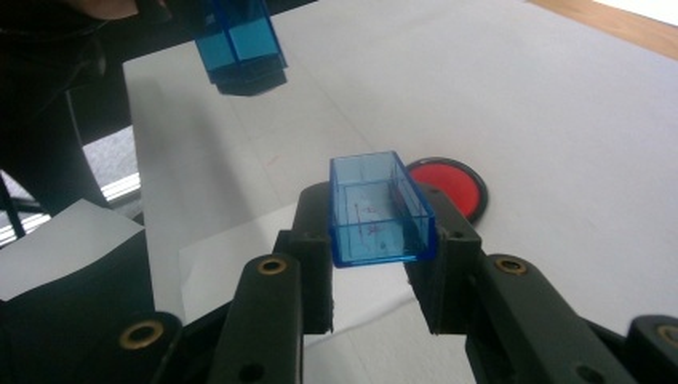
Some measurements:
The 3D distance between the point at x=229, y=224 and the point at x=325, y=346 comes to 12.1 cm.
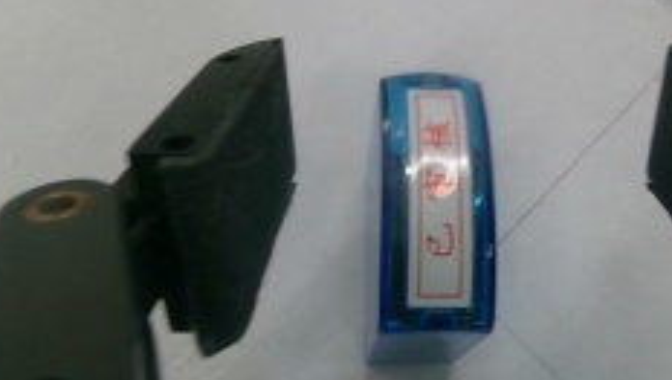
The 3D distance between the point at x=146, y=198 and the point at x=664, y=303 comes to 13.0 cm.
